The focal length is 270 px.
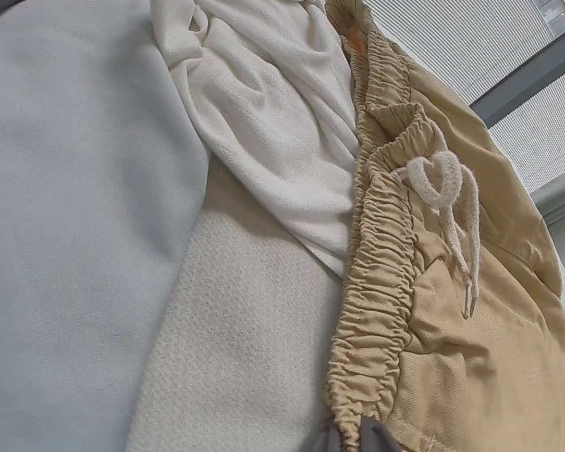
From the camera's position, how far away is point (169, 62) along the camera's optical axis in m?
0.089

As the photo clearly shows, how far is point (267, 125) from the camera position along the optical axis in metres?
0.105

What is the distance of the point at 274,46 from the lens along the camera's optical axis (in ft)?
0.393

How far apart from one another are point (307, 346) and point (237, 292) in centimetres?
3.0

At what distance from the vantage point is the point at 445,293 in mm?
99

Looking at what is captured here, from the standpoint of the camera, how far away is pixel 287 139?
0.113 m

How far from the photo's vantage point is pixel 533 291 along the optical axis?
196mm

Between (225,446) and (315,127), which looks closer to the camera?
(225,446)

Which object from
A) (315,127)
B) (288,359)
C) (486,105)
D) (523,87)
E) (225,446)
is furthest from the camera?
(486,105)

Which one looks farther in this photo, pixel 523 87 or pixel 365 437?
pixel 523 87

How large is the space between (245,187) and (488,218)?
18.6 cm

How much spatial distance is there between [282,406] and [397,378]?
4.1 cm

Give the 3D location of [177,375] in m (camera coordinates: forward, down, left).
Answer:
(0.063, 0.038, 0.029)

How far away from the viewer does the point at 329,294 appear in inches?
3.97

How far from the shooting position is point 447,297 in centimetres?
9.8

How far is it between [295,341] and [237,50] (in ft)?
0.379

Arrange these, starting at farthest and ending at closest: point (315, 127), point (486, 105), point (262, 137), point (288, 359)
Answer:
point (486, 105) → point (315, 127) → point (262, 137) → point (288, 359)

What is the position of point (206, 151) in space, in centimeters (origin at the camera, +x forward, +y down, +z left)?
(9.1, -2.5, 2.5)

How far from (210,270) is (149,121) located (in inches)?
1.93

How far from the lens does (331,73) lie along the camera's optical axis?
13.2 centimetres

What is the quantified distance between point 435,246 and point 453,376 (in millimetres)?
59

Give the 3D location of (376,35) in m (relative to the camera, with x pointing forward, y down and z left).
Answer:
(0.155, -0.128, -0.054)

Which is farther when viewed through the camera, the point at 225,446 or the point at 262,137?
the point at 262,137
